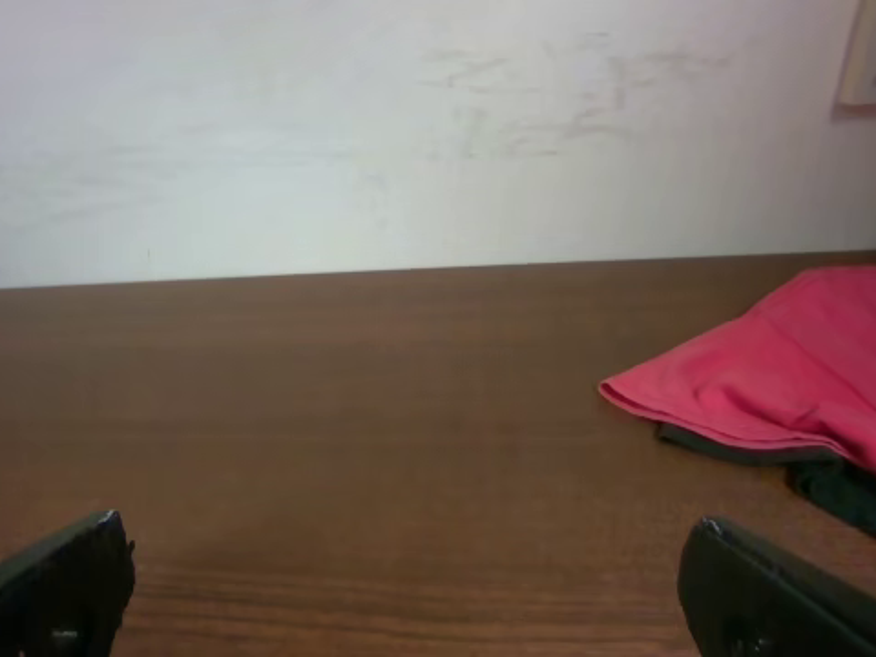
Question: Approach-axis distance from fingertips to the T-shirt located at [849, 373], please. (Unit: mm) No need to be exact.
Answer: 256 millimeters

Question: In which lateral direction, left or right, does the T-shirt located at [849, 373] sit relative to the gripper?
Answer: right

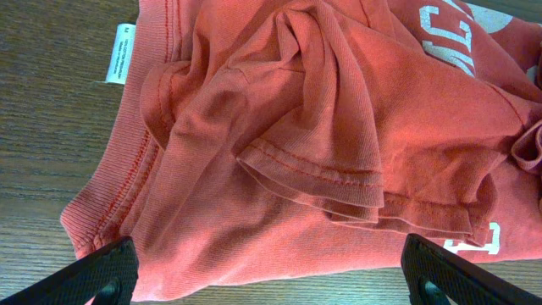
Question: Approach-axis distance from fingertips to the white care label, please. (Unit: mm) No need to be exact.
Answer: 86 millimeters

Question: In which lateral direction, left or right, does the white care label sit relative to the gripper?
Answer: left

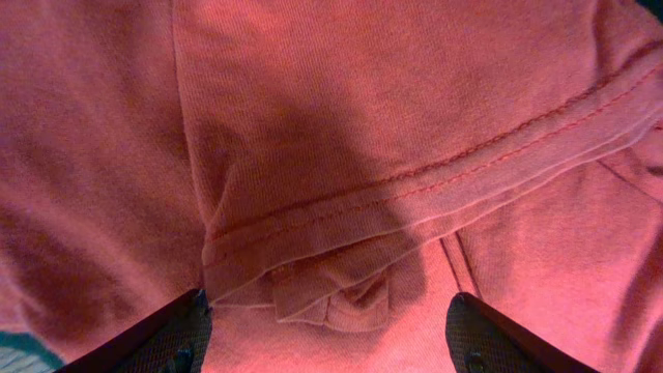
Question: Approach-axis distance from fingertips to the orange-red T-shirt located at [342, 125], please. (Unit: mm) No need to be exact.
Answer: 28 millimeters

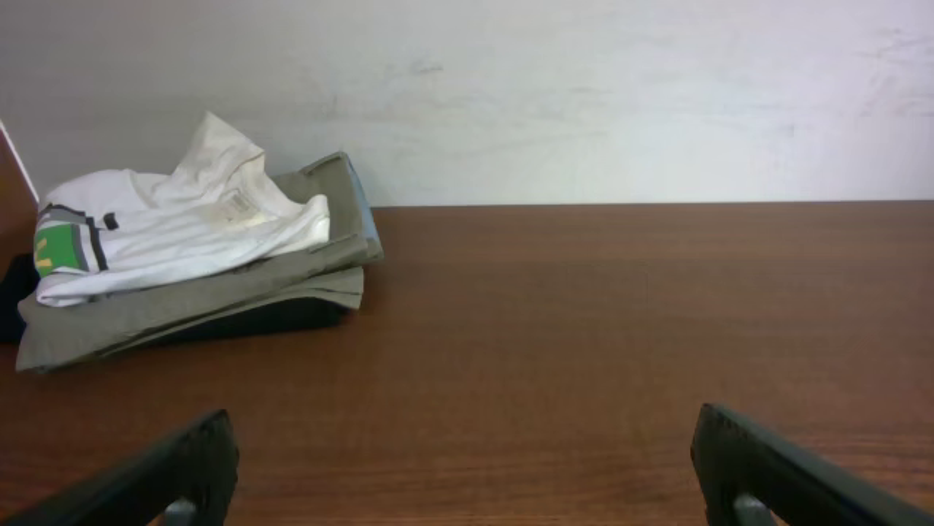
Question: Approach-axis distance from fingertips to the khaki-grey folded garment located at [221, 294], please. (Unit: mm) No need to be exact.
Answer: 257 millimeters

